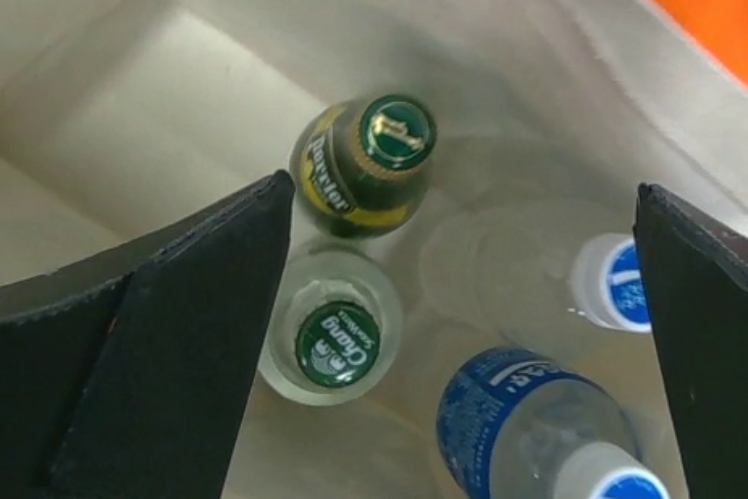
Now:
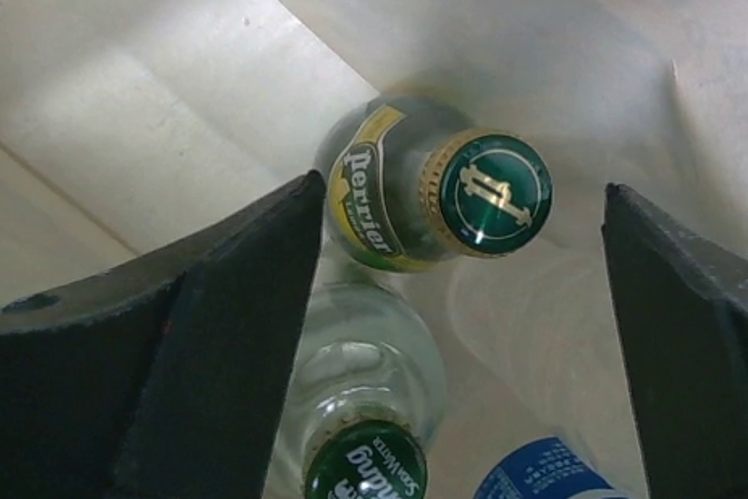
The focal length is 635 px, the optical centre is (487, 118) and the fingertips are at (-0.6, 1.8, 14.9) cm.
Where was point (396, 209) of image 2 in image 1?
[346, 170]
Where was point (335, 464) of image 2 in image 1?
[314, 330]
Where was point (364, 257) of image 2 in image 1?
[333, 222]
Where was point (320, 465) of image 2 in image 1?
[304, 331]
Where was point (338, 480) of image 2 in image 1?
[317, 340]
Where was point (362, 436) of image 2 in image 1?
[331, 310]
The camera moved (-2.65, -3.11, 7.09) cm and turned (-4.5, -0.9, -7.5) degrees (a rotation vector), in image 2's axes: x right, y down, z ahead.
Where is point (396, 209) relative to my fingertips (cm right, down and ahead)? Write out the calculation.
In image 1: (346, 170)
Lens distortion: small
Corrected for the turn = (346, 170) rotated by (4.5, 0.9, 7.5) degrees = (354, 102)
Parallax in y = 102 − 209 = -107 px
Pixels from centre = 102 − 118 = -16 px
Depth = (focal length × move down − pixels from centre × move ahead) / parallax = (635 × (-3.11) − (-16) × 7.09) / (-107) = (-1974.85 − (-113.44)) / (-107) = -1861.41 / (-107) = 17.4 cm
Right of the camera = (x − centre x) × depth / focal length = (396 − 487) × 17.4 / 635 = -2.5 cm
Down from the camera = (y − centre y) × depth / focal length = (209 − 118) × 17.4 / 635 = 2.5 cm
From the fingertips = (right, down, depth) − fingertips = (-2.5, 2.5, 17.4) − (-0.6, 1.8, 14.9) = (-1.9, 0.7, 2.5) cm
If I closed now, would that point be between the fingertips? no
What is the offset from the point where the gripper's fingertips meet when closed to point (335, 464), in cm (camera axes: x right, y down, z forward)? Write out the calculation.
In image 1: (314, 330)
Lens distortion: small
Corrected for the turn = (314, 330) rotated by (4.5, 0.9, 7.5) degrees = (306, 252)
Parallax in y = 252 − 464 = -212 px
Pixels from centre = 252 − 118 = 134 px
Depth = (focal length × move down − pixels from centre × move ahead) / parallax = (635 × (-3.11) − 134 × 7.09) / (-212) = (-1974.85 − 950.06) / (-212) = -2924.91 / (-212) = 13.8 cm
Right of the camera = (x − centre x) × depth / focal length = (335 − 487) × 13.8 / 635 = -3.3 cm
Down from the camera = (y − centre y) × depth / focal length = (464 − 118) × 13.8 / 635 = 7.5 cm
From the fingertips = (right, down, depth) − fingertips = (-3.3, 7.5, 13.8) − (-0.6, 1.8, 14.9) = (-2.7, 5.7, -1.1) cm
If I closed now, would that point be between the fingertips? no
